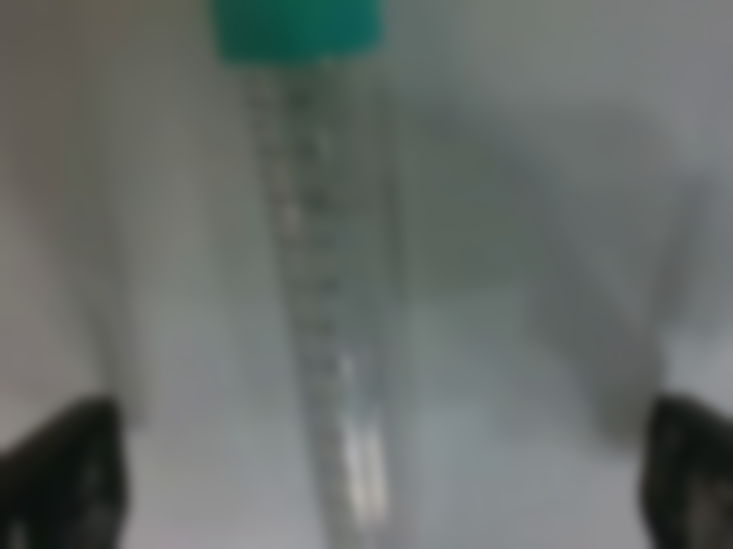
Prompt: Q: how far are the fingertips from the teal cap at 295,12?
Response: about 6.7 centimetres

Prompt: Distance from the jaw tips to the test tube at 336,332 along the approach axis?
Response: about 0.7 centimetres

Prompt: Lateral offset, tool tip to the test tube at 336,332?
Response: 0.6 centimetres to the left

